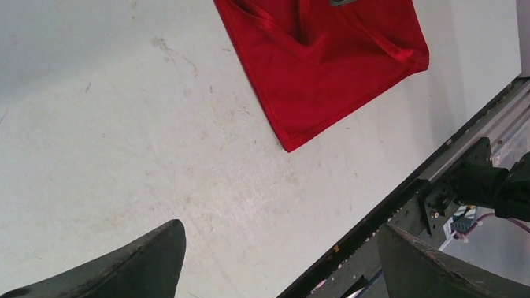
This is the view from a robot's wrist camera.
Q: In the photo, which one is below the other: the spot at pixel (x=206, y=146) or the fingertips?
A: The fingertips
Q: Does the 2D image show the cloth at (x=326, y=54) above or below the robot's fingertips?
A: Above
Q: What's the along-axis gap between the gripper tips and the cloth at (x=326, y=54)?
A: Around 25.3 cm
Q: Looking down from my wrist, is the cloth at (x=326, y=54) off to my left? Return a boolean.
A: False
